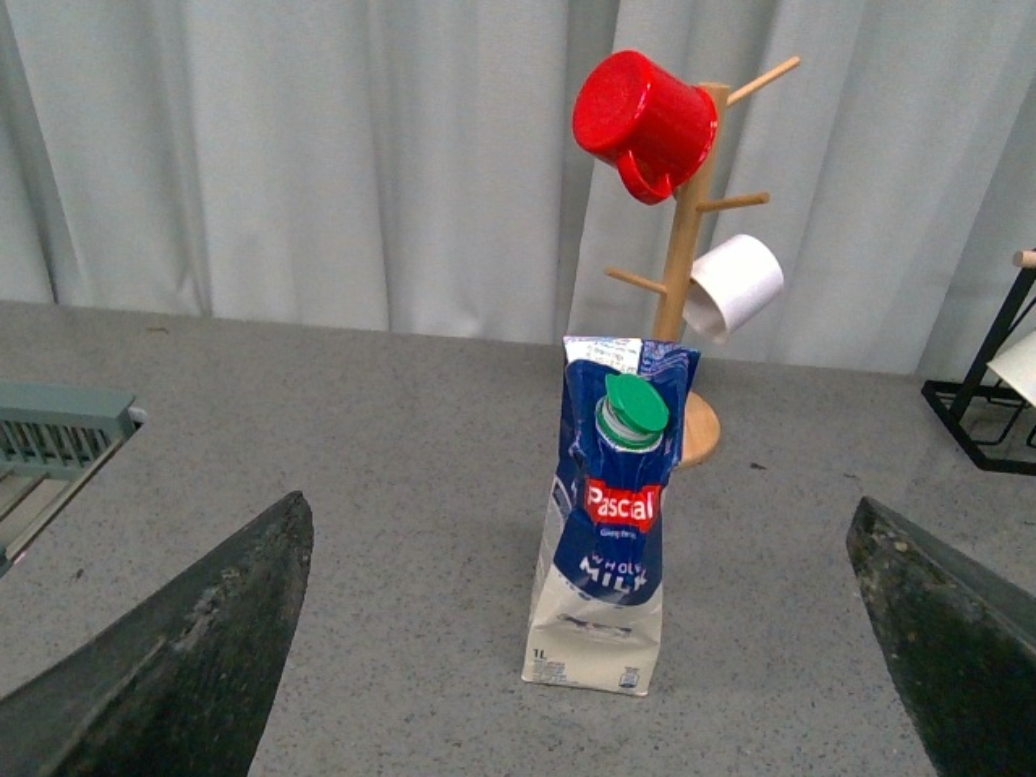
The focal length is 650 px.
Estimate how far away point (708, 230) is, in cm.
62.3
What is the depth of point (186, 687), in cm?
6.9
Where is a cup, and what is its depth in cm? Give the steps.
Position in the image: (645, 122)
Edge pixels: (594, 70), (696, 169)
Span in pixels = √((696 − 594)² + (169 − 70)²) = 142 px
True span ≈ 9.2 cm
Distance = focal length × true span ÷ span in pixels = 650 × 9.2 ÷ 142 = 42.1 cm
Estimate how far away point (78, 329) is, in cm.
69.0
